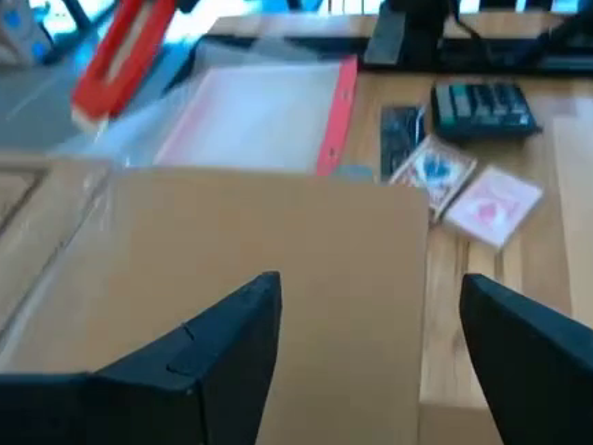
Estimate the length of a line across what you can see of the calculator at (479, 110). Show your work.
Physical size: about 11.7 cm
Edges: (433, 114), (527, 106)
Apparent size = sqrt((527 - 433)^2 + (114 - 106)^2) = 94 px
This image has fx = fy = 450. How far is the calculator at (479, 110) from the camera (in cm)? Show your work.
Depth = focal length * physical size / apparent size = 450 * 11.7 / 94 = 56.0 cm
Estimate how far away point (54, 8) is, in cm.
271.7
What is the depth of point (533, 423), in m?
0.07
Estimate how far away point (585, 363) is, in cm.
6.3
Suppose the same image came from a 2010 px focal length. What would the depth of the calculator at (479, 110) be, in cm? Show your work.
Depth = focal length * physical size / apparent size = 2010 * 11.7 / 94 = 250.2 cm
